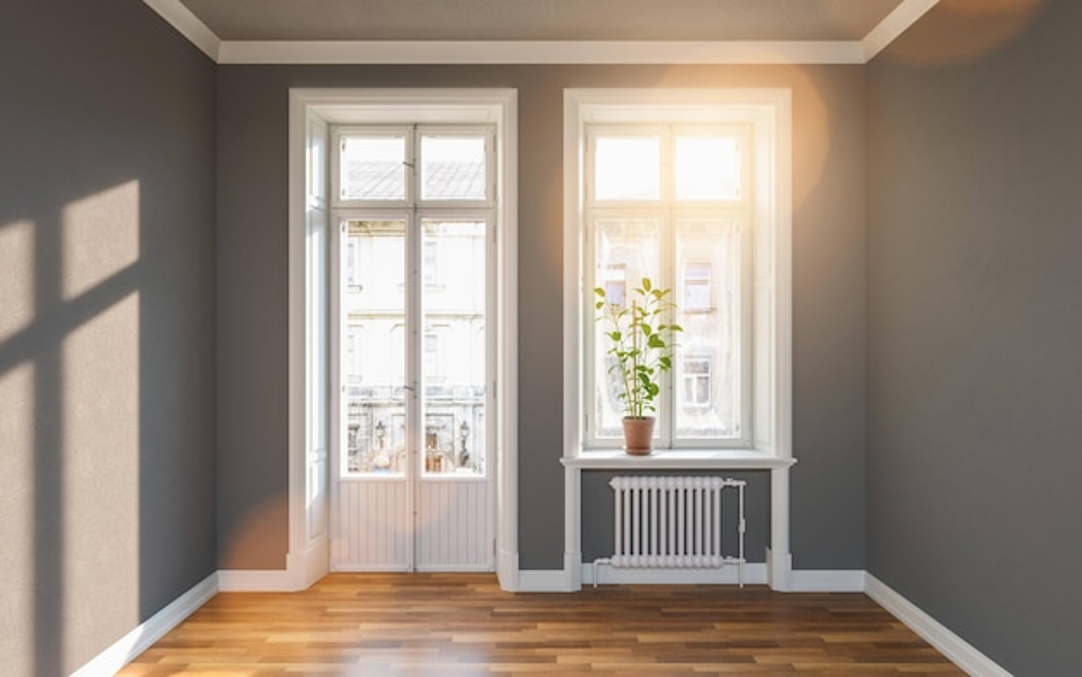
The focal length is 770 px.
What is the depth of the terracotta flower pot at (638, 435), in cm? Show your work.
Endpoints: (638, 416), (638, 455)
Real size ≈ 22.7 cm
Size in pixels = 455 - 416 = 39 px
Distance from the camera = focal length · real size / size in pixels = 770 · 22.7 / 39 = 448.2 cm
